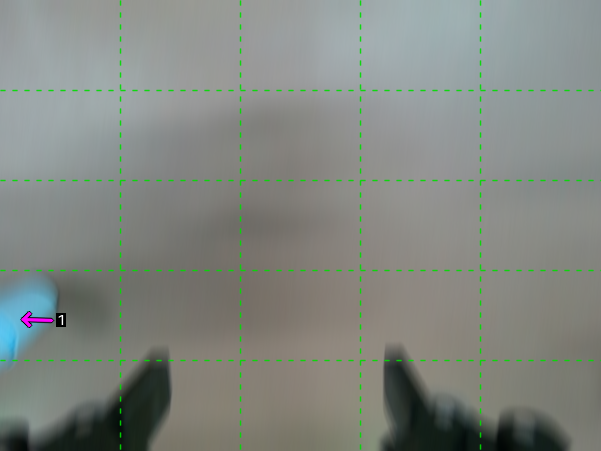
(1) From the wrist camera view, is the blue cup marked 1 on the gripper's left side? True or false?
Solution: true
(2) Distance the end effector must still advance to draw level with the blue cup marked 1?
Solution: The blue cup marked 1 is 0.268 meters ahead.
